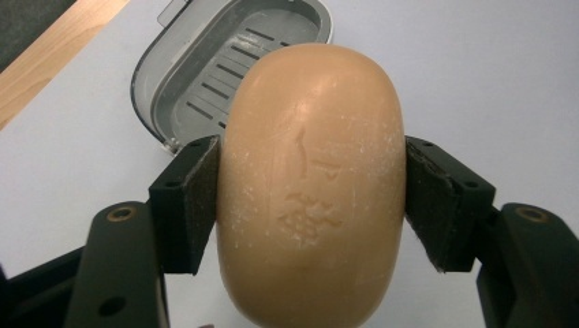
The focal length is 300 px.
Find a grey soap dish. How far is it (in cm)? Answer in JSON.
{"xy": [220, 33], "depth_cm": 20.1}
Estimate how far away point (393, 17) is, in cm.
22.9
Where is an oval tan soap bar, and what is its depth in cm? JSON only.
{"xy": [312, 167], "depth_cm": 8.1}
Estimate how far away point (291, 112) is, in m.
0.084
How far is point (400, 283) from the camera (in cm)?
19.0
